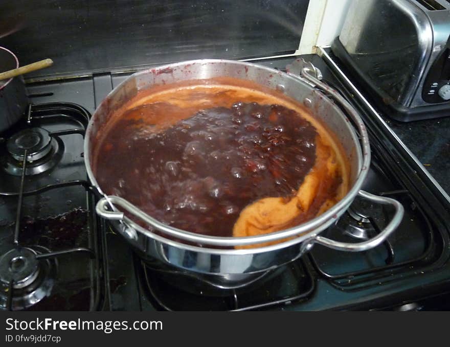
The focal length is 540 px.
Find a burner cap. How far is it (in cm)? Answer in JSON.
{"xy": [29, 144], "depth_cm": 89.7}
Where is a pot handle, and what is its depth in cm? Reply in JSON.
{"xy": [367, 242], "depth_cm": 65.8}
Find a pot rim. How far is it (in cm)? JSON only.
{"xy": [257, 239], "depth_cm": 62.2}
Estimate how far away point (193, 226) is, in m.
0.726
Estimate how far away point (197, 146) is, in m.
0.846
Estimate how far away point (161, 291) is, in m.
0.767
